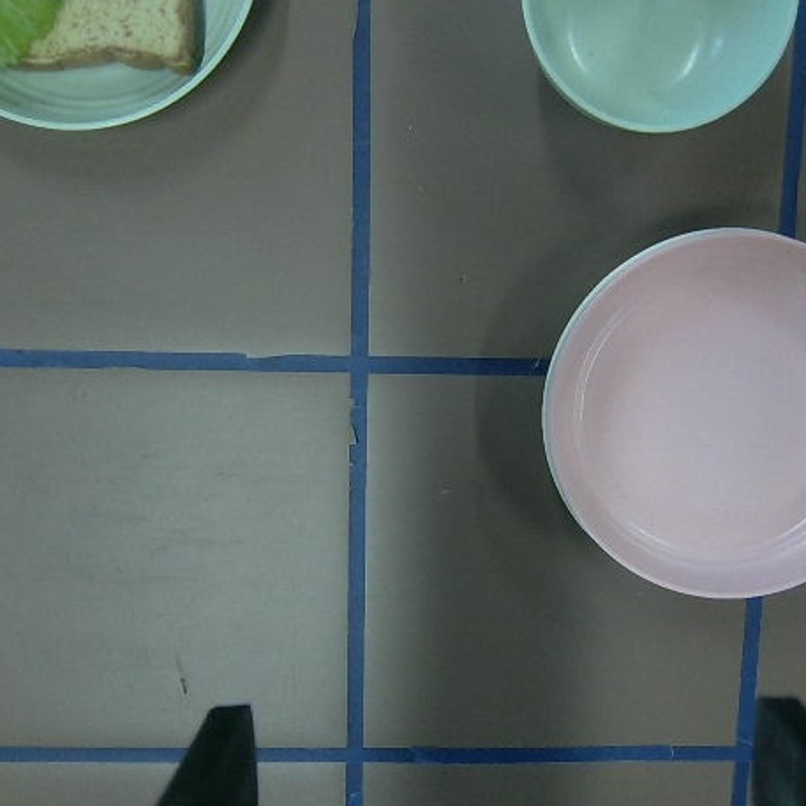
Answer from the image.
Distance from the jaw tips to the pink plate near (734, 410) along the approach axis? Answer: 0.320 m
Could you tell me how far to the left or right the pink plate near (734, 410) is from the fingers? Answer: Right 0.158 m
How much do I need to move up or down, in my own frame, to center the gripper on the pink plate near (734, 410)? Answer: Up 0.031 m
